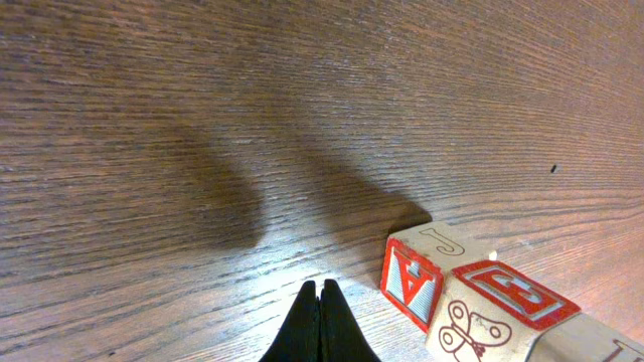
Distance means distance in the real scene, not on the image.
the spot at (x=430, y=320) to the spot at (x=621, y=203) straight line	28.8 centimeters.
the spot at (x=627, y=25) observed depth	20.0 centimeters.
nearer of the spot at (x=530, y=203) and the spot at (x=63, y=248)	The spot at (x=63, y=248).
the spot at (x=126, y=141) observed depth	7.8 centimeters.
the spot at (x=612, y=115) camera distance	22.5 centimeters.
farther from camera (the spot at (x=430, y=320) vs the spot at (x=621, y=203))	The spot at (x=621, y=203).
